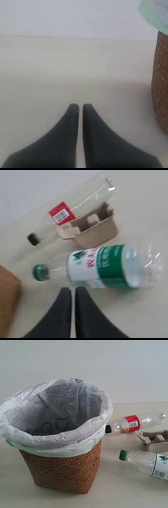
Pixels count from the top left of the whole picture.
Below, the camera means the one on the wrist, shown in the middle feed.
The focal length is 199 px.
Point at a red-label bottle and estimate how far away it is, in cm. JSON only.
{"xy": [63, 216], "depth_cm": 46.3}
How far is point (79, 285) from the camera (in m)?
0.313
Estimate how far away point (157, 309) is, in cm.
25.6
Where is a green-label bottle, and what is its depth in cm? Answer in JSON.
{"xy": [107, 266], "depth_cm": 27.4}
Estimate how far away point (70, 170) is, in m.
0.624
